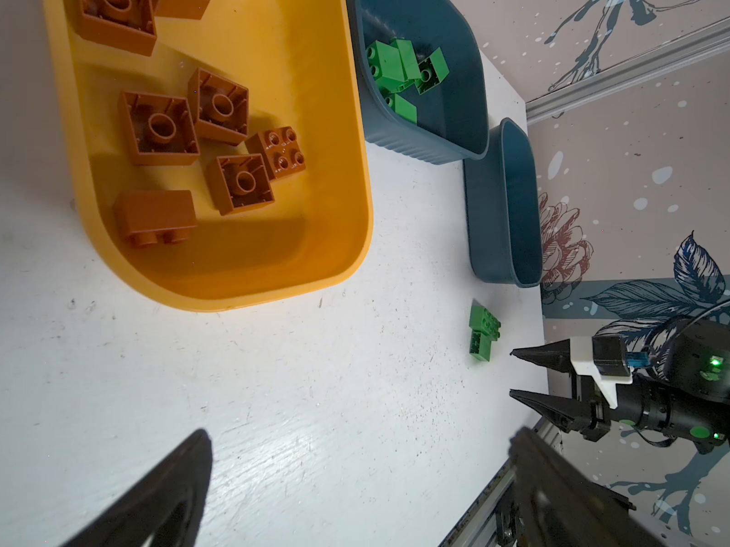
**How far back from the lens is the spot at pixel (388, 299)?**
about 33.7 centimeters

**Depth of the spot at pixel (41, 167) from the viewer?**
about 14.8 centimeters

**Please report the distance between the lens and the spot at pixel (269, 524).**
about 22.6 centimeters

